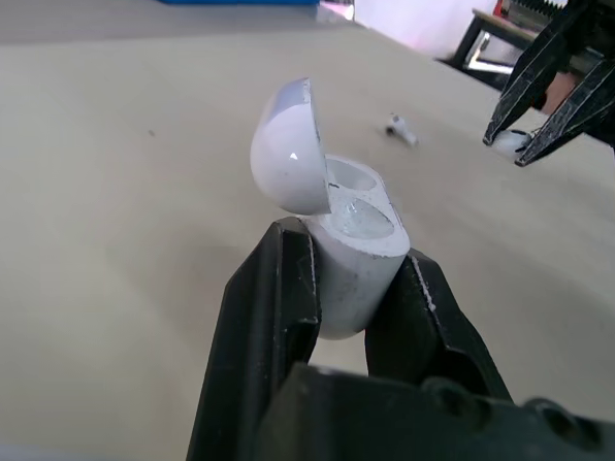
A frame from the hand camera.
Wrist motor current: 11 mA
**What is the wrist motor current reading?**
The wrist motor current is 11 mA.

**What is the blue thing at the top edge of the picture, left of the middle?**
It is the edge of a blue object that is mostly out of view.

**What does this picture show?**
A black robot gripper holds an open white earbud case above a pale table, while another dark gripper holds a small white item at the upper right.

**how far behind point (378, 238), depth-wise, is point (102, 300)? Answer in centimetres. Just the number.**
5.0

